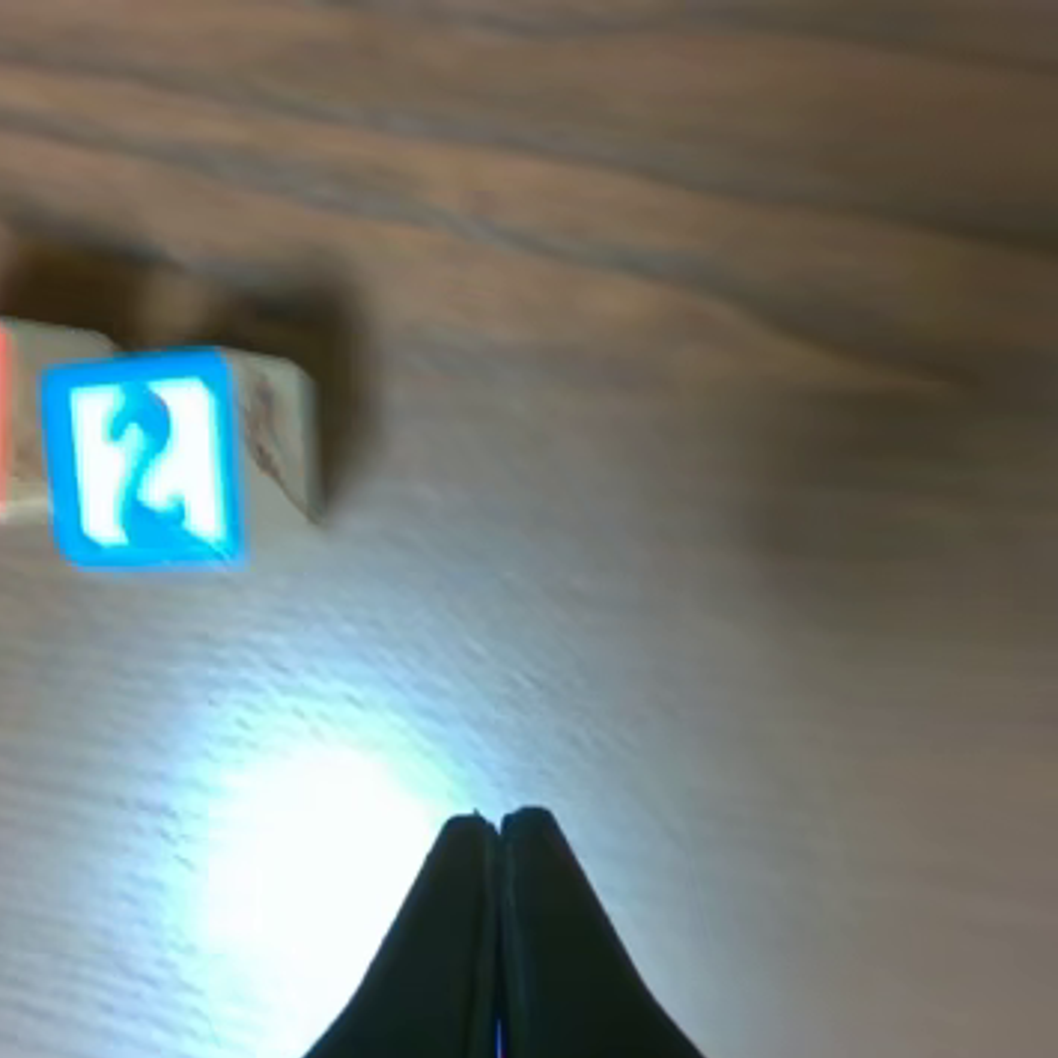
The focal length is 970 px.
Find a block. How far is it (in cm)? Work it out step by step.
Position in the image: (180, 445)
Endpoints: (49, 458), (314, 458)
Apparent size = 314 − 49 = 265 px
True size ≈ 4.1 cm
Distance from the camera = focal length × true size / apparent size = 970 × 4.1 / 265 = 15.0 cm
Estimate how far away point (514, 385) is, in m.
0.16
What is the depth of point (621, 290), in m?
0.16
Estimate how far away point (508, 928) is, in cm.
7.0
